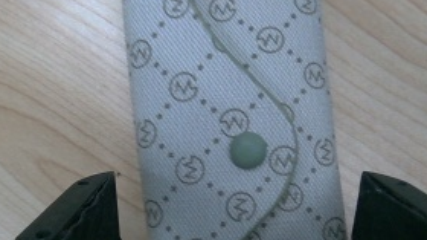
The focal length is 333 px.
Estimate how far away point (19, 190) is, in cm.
12.1
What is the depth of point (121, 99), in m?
0.121
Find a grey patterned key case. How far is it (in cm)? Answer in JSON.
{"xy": [232, 143], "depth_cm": 9.5}
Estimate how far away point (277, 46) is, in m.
0.102
